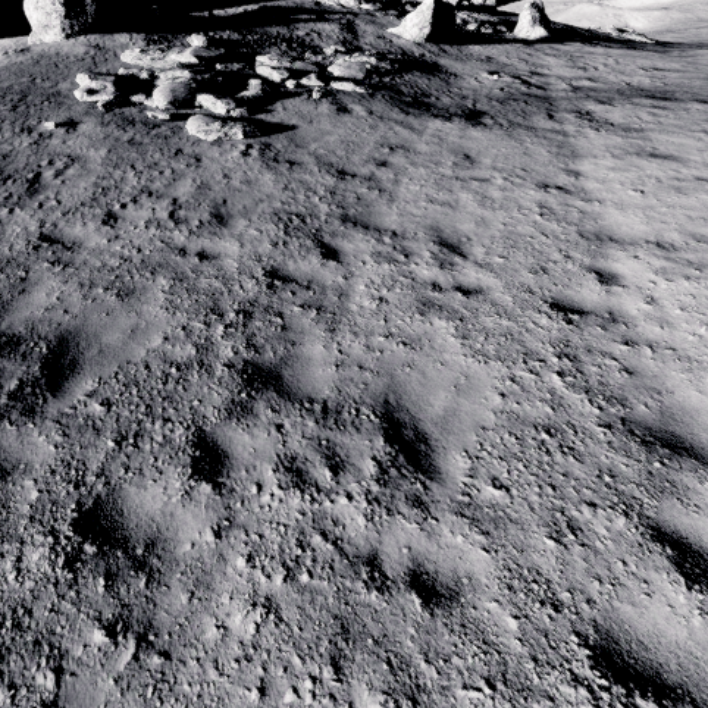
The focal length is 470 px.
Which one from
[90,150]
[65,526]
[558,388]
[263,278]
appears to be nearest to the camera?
[65,526]

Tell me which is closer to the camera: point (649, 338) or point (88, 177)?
point (649, 338)

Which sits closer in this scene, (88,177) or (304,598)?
(304,598)

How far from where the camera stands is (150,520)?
419 centimetres

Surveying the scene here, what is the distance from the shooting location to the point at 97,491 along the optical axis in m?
4.40

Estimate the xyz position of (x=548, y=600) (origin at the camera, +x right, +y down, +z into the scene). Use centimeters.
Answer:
(143, 179, 357)

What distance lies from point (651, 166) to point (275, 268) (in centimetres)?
802

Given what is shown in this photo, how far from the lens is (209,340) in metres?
6.01

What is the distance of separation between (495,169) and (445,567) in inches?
344

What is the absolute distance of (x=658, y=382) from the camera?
510 cm

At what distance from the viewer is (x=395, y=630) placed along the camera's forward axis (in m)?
3.48

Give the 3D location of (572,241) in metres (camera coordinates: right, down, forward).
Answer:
(3.54, -1.84, 7.49)

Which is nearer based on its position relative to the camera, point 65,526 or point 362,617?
point 362,617

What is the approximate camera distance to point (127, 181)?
31.6ft

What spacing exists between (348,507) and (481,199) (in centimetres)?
687

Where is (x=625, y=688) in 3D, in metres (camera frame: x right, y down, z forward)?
(1.73, 2.12, 3.15)

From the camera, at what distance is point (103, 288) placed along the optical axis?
270 inches

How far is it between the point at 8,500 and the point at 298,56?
62.5 ft

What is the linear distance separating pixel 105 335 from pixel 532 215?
7144 mm

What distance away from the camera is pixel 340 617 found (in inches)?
141

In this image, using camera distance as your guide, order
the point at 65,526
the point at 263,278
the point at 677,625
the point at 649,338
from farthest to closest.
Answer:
the point at 263,278 > the point at 649,338 > the point at 65,526 > the point at 677,625

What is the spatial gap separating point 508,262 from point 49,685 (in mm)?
6897

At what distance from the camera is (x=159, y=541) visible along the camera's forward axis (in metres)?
4.06
